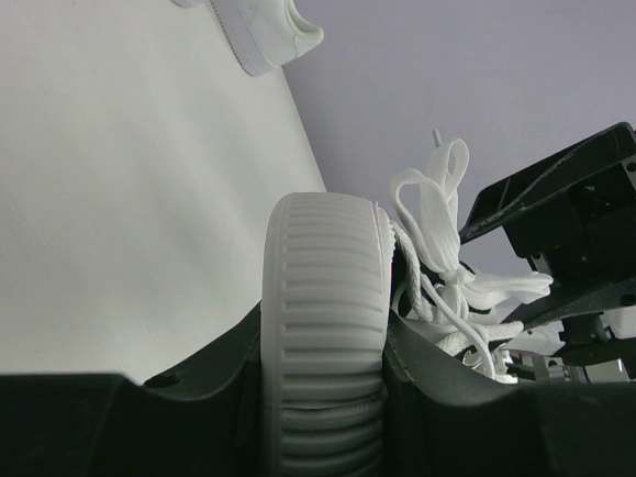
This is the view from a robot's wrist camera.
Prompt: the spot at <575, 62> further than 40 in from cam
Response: No

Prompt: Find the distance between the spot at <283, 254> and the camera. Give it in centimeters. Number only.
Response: 10.2

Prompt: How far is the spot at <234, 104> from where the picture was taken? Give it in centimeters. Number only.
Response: 57.2

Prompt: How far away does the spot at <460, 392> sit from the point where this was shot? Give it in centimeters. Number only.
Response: 6.3

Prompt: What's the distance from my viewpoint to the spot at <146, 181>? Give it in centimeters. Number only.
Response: 39.2

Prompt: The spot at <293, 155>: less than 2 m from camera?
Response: Yes

